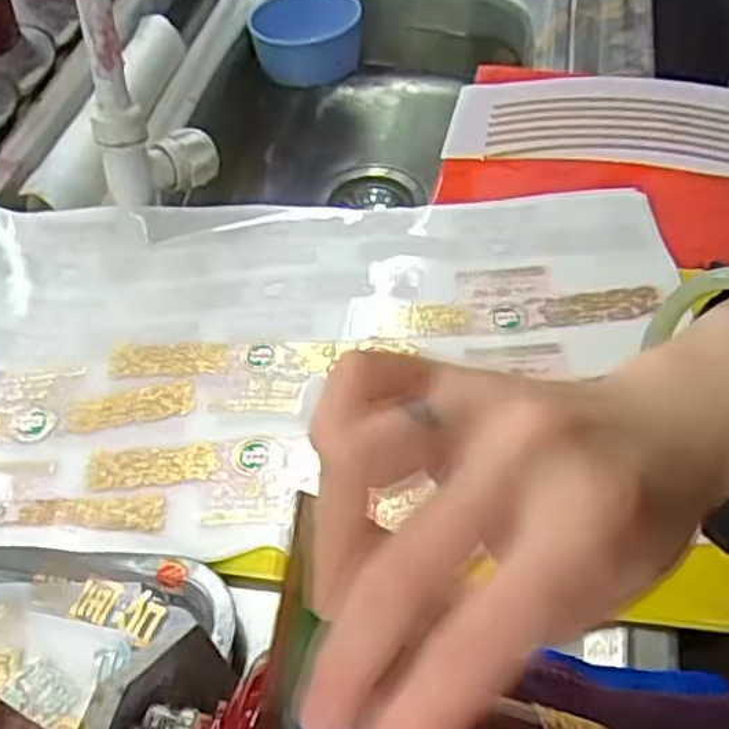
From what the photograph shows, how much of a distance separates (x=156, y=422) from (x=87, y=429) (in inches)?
1.58

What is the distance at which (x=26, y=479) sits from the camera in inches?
17.15

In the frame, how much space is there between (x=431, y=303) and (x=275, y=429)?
0.13 metres

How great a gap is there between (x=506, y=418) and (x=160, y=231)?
42.7 centimetres

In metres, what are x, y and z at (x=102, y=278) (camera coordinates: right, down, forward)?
(-0.177, -0.057, 0.543)

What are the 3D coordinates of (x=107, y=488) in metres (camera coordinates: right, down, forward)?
(-0.142, 0.070, 0.431)

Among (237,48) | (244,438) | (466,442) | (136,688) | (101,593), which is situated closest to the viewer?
(466,442)

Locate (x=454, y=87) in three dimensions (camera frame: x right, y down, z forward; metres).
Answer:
(0.094, -0.283, 0.841)

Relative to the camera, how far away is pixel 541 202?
568 mm

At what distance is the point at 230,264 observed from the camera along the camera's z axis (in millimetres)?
547

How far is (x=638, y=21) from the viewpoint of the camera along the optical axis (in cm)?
75.9

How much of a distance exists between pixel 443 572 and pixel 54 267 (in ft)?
1.50

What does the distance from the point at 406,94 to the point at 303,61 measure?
113 mm

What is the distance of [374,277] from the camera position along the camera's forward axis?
0.53m

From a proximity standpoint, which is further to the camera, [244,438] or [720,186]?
[720,186]

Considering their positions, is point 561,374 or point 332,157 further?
point 332,157

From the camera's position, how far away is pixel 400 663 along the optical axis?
0.17m

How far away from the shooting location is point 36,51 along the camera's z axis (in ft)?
2.45

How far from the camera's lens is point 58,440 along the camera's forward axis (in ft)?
1.49

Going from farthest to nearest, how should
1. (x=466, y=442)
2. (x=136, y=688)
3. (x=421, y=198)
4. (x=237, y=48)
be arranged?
1. (x=237, y=48)
2. (x=421, y=198)
3. (x=136, y=688)
4. (x=466, y=442)

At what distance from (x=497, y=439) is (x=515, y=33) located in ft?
2.43

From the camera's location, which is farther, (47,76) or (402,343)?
(47,76)

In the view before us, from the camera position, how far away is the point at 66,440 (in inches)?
17.84
